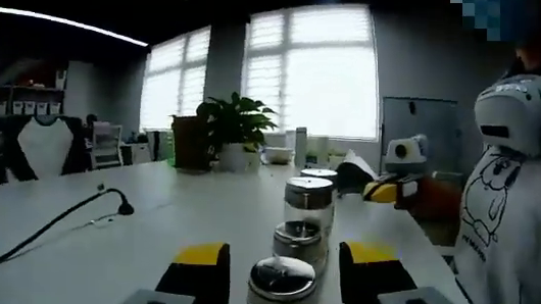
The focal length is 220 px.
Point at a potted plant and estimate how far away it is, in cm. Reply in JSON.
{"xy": [237, 121], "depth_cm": 97.8}
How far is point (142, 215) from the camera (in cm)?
36.4
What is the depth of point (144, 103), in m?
3.474
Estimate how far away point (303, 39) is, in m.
2.520
